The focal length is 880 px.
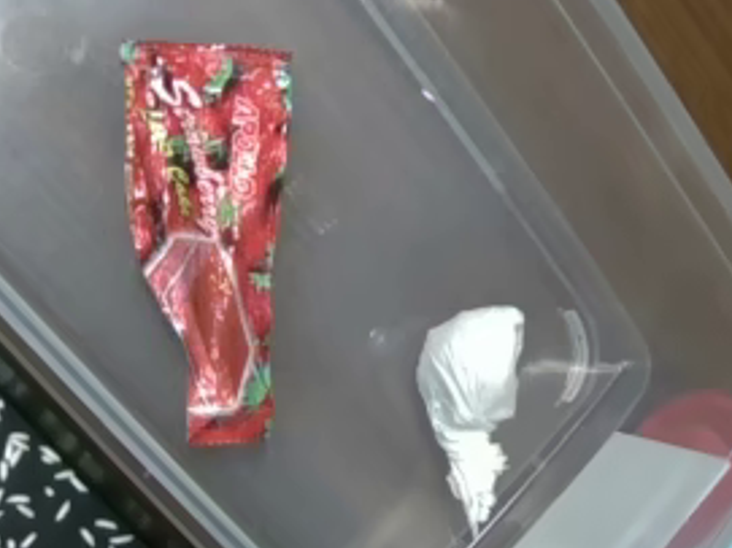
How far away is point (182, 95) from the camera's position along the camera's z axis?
1.000ft

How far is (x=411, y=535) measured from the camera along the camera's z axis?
13.20 inches

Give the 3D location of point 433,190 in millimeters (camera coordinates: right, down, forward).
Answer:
(28, -33, 354)

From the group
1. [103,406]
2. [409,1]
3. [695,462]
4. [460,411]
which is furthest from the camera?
[409,1]

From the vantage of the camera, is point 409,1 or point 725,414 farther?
point 409,1

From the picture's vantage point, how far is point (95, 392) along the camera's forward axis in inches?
8.03

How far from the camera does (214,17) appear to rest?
0.329 metres

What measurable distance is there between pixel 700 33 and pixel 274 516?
301mm

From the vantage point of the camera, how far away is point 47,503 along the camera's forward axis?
29.0 cm

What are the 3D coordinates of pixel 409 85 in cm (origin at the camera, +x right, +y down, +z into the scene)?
(1.8, -7.5, 35.5)

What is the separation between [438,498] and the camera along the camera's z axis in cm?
34.1

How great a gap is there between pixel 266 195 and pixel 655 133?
0.133 metres

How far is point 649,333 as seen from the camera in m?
0.361

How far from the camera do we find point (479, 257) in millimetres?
358

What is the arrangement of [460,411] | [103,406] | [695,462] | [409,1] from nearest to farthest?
[103,406] < [695,462] < [460,411] < [409,1]

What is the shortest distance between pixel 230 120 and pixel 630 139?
136 millimetres

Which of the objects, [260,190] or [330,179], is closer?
[260,190]

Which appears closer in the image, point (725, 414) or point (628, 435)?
point (725, 414)

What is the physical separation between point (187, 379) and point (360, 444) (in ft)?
0.228

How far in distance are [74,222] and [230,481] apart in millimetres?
103

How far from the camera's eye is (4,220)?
296mm

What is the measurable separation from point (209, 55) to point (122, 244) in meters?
0.071

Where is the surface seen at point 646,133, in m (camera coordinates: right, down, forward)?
(0.093, -0.046, 0.284)
